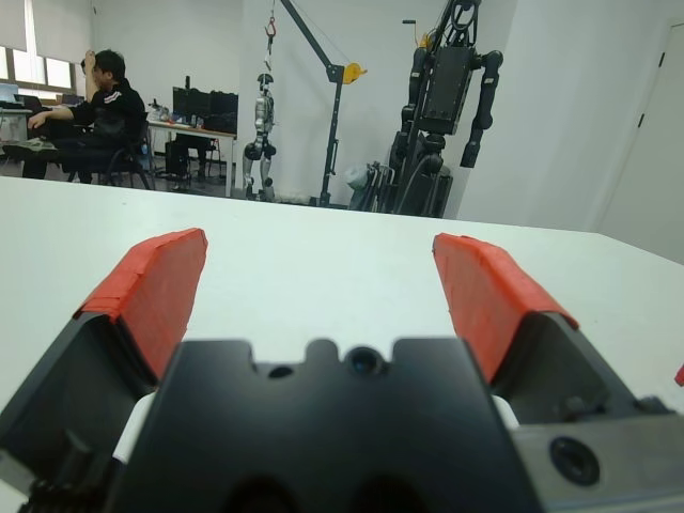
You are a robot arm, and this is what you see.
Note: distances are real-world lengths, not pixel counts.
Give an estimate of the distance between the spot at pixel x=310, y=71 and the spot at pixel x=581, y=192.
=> About 2.19 m.
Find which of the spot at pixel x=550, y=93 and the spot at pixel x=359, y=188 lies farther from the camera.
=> I think the spot at pixel x=359, y=188.
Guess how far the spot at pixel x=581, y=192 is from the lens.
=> Around 1.95 m.
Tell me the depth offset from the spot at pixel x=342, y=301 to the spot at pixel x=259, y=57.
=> About 2.29 m.
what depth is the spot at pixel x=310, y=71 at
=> 2.68 m from the camera.
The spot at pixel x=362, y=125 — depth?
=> Approximately 2.89 m.
